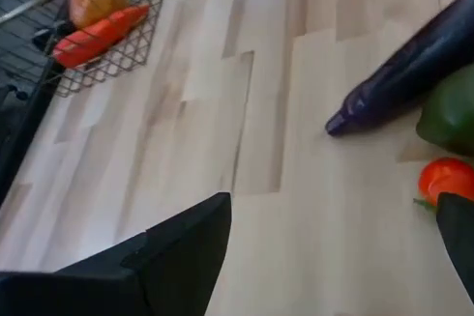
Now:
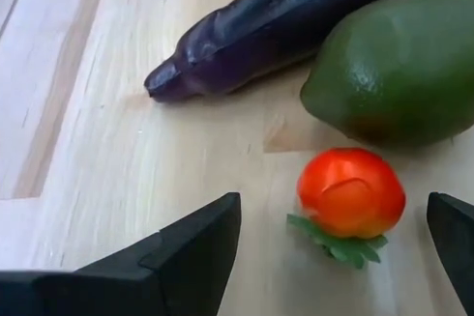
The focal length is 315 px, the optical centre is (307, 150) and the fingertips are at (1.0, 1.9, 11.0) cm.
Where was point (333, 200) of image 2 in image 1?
[438, 189]
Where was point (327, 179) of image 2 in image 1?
[433, 177]
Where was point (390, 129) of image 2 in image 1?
[471, 147]
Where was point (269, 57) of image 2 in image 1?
[396, 105]
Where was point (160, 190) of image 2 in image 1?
[339, 186]
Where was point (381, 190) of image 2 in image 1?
[467, 183]
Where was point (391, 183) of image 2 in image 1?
out of view
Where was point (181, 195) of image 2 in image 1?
[351, 188]
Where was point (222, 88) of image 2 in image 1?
[369, 125]
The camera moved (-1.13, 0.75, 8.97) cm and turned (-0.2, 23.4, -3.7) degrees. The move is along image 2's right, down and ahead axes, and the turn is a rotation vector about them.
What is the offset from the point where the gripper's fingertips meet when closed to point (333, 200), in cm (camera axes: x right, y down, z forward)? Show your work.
Same point in image 1: (438, 189)
Lens distortion: small
Corrected for the turn = (438, 189) rotated by (0.2, -23.4, 3.7) degrees = (300, 189)
Disparity in x = 300 - 333 = -33 px
Pixels from centre = 300 - 307 = -7 px
Depth = (focal length * move right - pixels from centre * move ahead) / disparity = (315 * (-1.13) - (-7) * 8.97) / (-33) = (-355.95 - (-62.79)) / (-33) = -293.16 / (-33) = 8.9 cm
Right of the camera = (x - centre x) * depth / focal length = (333 - 307) * 8.9 / 315 = 0.7 cm
Down from the camera = (y - centre y) * depth / focal length = (200 - 150) * 8.9 / 315 = 1.4 cm
Offset = (right, down, depth) - fingertips = (0.7, 1.4, 8.9) - (1.0, 1.9, 11.0) = (-0.3, -0.5, -2.1) cm
Between the fingers? maybe
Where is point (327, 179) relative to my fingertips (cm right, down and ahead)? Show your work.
Same point in image 1: (433, 177)
Lens distortion: small, but there's too little parallax to triangulate reliably
Depth ~ 9.3 cm
Right of the camera = (x - centre x) * depth / focal length = (327 - 307) * 9.3 / 315 = 0.6 cm
Down from the camera = (y - centre y) * depth / focal length = (179 - 150) * 9.3 / 315 = 0.9 cm
Offset = (right, down, depth) - fingertips = (0.6, 0.9, 9.3) - (1.0, 1.9, 11.0) = (-0.4, -1.0, -1.7) cm
Between the fingers? maybe
